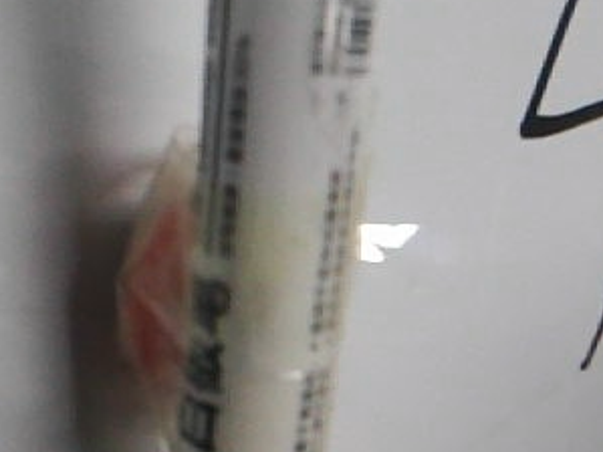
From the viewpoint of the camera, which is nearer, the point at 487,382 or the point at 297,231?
the point at 297,231

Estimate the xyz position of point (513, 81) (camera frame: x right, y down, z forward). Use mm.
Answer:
(34, -23, 164)

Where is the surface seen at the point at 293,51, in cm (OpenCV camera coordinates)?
(-0.1, -1.4, 8.0)

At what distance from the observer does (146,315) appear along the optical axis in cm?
11.4

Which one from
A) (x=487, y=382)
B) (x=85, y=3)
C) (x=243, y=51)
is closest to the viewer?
(x=243, y=51)

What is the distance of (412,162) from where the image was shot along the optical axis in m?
0.15

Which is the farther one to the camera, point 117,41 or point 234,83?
point 117,41

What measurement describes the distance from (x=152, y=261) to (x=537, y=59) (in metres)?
0.08

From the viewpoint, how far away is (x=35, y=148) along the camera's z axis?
0.369 ft

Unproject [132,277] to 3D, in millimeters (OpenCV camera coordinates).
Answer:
(-20, 6, 115)

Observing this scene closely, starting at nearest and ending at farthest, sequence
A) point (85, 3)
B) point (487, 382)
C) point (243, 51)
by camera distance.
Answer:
point (243, 51) < point (85, 3) < point (487, 382)

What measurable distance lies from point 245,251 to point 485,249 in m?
0.09

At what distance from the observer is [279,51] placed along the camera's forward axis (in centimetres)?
8.0

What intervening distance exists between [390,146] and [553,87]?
0.126ft

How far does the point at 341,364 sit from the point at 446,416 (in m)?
0.03

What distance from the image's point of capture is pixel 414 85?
5.91 inches

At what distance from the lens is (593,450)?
19.2 centimetres

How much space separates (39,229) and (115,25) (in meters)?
0.03

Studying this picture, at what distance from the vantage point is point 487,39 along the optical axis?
0.16 m

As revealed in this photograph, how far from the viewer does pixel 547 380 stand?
0.18 meters

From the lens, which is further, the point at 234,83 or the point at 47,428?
the point at 47,428

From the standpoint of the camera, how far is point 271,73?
0.08 m
